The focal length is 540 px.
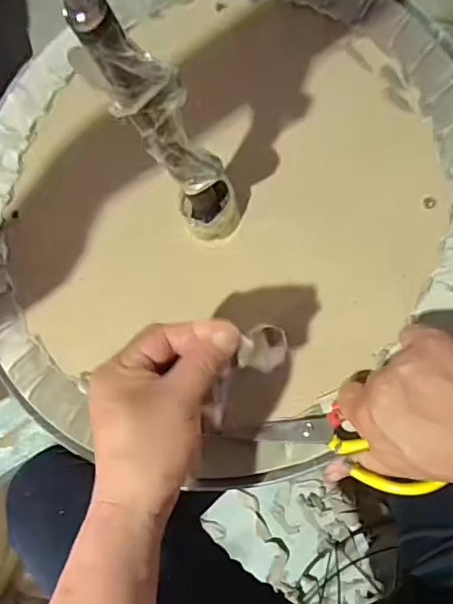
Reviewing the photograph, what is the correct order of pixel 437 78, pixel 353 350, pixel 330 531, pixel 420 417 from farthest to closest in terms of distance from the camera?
pixel 330 531, pixel 437 78, pixel 353 350, pixel 420 417

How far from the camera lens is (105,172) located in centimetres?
54.2

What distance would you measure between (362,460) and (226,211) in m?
0.24

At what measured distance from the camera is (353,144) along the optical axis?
1.669ft

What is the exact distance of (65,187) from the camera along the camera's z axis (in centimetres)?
54.2

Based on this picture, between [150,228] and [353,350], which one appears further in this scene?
[150,228]

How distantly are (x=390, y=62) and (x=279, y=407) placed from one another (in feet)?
1.02

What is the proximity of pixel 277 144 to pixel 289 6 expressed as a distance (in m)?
0.12

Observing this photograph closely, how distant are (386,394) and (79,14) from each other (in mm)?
266

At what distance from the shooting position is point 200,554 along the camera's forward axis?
1.595 ft

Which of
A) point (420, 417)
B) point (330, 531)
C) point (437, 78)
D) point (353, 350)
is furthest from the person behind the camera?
point (330, 531)

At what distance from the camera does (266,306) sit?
47.0 cm

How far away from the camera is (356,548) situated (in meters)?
0.88

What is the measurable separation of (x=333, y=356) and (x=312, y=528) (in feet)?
1.95

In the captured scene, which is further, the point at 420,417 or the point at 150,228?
the point at 150,228

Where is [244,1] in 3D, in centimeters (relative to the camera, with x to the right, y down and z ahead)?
(2.1, -26.1, 57.0)

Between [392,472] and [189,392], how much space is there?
0.523 ft

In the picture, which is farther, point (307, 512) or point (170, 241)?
point (307, 512)

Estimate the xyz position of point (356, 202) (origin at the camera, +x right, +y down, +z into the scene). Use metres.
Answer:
(0.116, -0.080, 0.495)

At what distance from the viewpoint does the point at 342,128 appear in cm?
51.4

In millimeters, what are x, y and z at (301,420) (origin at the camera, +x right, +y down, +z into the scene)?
(63, 99, 431)

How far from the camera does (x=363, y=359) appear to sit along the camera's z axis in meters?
0.44

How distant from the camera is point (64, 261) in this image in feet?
1.73
